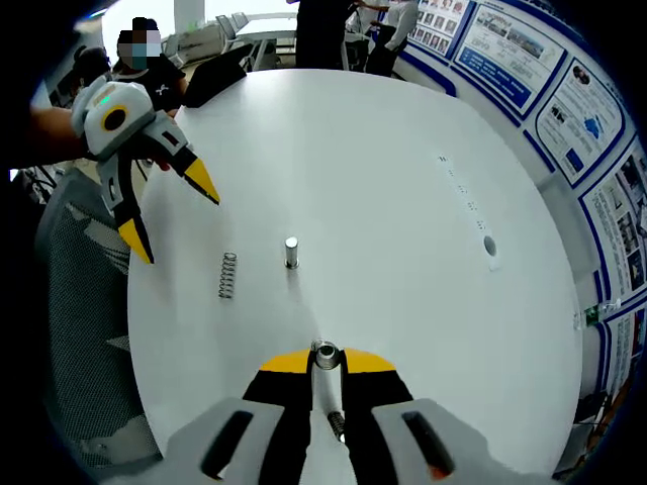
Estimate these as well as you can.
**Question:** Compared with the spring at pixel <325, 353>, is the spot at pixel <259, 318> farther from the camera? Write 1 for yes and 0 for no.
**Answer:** 1

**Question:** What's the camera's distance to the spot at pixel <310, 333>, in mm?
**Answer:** Approx. 218 millimeters

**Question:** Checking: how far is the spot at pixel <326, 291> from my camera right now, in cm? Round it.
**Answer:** Approx. 24 centimeters

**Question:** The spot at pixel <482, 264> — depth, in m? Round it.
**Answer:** Approx. 0.29 meters

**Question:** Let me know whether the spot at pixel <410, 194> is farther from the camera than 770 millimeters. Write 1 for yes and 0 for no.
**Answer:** 0

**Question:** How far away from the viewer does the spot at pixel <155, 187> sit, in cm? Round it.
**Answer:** Approx. 26 centimeters

